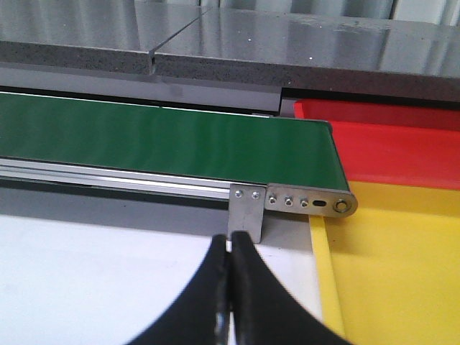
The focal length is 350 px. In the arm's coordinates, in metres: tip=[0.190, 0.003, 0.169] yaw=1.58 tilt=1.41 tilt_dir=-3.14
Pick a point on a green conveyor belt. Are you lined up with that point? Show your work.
Green conveyor belt: pixel (90, 133)
Spot straight below the gripper: below the image
Error right in the image ≈ -0.153 m
Error up in the image ≈ 0.270 m
Image right, in the arm's axes = (cos(yaw), sin(yaw)) = (cos(1.58), sin(1.58)) = (-0.009, 1.000)
Image up, in the arm's axes = (-sin(yaw), cos(yaw)) = (-1.000, -0.009)
Move = error right · image right + error up · image up = -0.153 · (-0.009, 1.000) + 0.270 · (-1.000, -0.009) = (-0.269, -0.155) m
Target = tip + move = (0.190, 0.003) + (-0.269, -0.155) = (-0.079, -0.152) m
Length of the move = √((-0.269)² + (-0.155)²) = 0.310 m
Lined up (within 0.02 m)? 0.310 ≥ 0.02, so no
